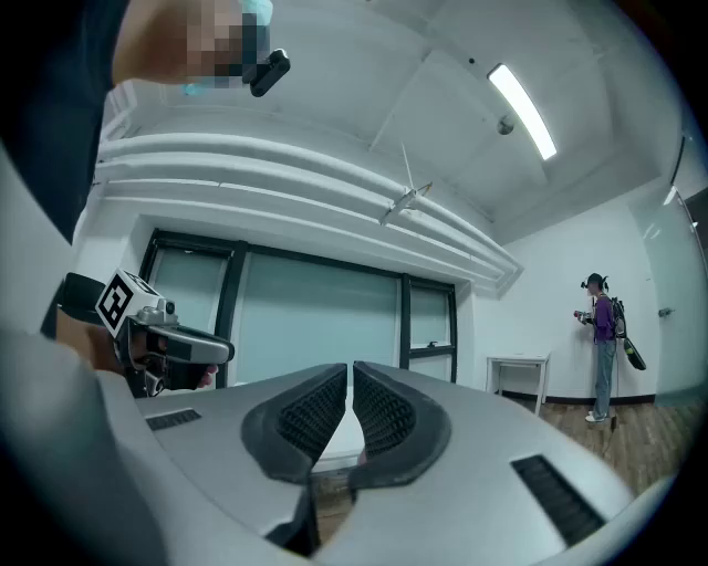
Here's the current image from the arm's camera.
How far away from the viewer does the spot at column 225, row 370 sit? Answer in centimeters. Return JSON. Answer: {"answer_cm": 102.9}
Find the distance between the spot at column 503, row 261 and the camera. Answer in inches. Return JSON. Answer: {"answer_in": 78.4}
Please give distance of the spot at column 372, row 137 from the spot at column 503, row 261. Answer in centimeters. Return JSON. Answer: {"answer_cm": 252.6}
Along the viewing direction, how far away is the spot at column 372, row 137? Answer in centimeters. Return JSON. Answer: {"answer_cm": 171.2}
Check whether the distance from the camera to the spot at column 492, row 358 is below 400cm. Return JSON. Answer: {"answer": true}
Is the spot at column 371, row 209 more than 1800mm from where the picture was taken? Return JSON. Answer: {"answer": false}
